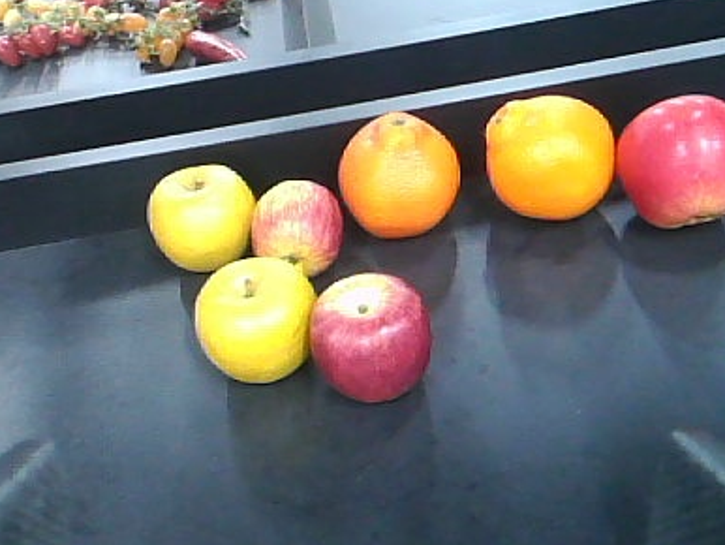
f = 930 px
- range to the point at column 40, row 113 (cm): 80.3
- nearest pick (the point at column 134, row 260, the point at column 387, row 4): point at column 134, row 260
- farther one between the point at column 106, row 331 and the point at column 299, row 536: point at column 106, row 331
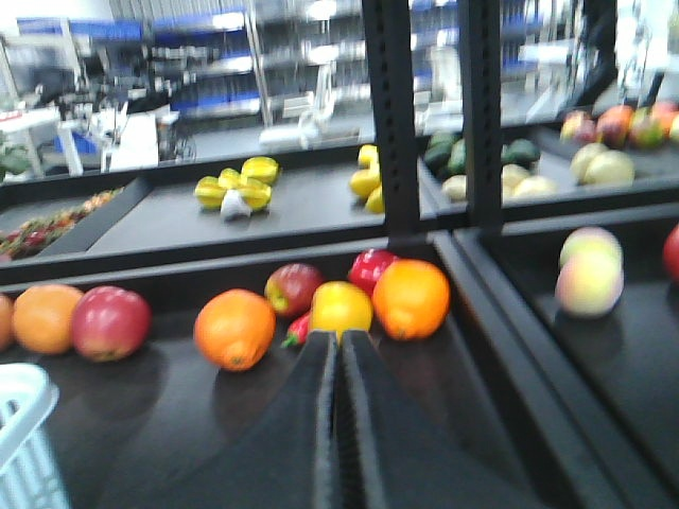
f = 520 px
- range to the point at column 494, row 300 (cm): 58.4
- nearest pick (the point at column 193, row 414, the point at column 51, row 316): point at column 193, row 414
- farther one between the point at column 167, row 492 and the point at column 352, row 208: point at column 352, row 208
